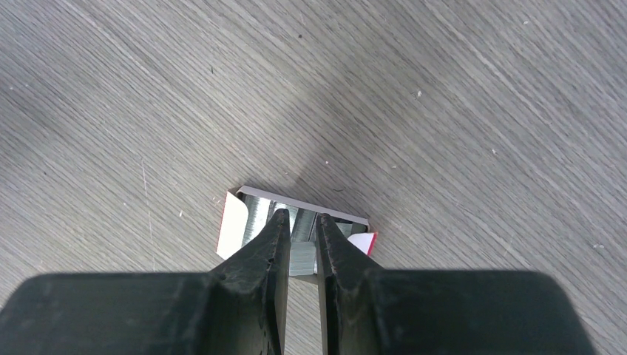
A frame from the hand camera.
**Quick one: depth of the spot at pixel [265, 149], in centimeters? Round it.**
16 centimeters

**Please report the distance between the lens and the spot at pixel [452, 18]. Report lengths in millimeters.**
134 millimeters

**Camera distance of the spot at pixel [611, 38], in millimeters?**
130 millimeters

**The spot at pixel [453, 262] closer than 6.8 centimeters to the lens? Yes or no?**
No

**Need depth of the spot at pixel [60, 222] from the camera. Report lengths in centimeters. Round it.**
19 centimeters

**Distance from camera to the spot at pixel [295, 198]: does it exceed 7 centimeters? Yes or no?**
Yes

